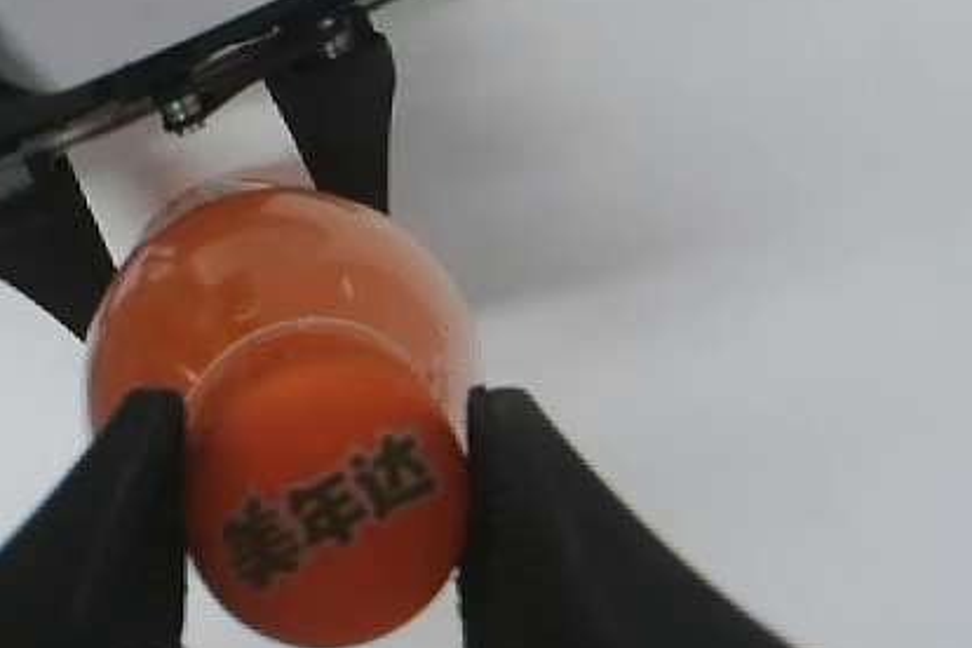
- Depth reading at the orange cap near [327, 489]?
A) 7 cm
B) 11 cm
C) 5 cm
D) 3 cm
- B
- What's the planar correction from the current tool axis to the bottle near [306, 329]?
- left: 0 cm; up: 1 cm
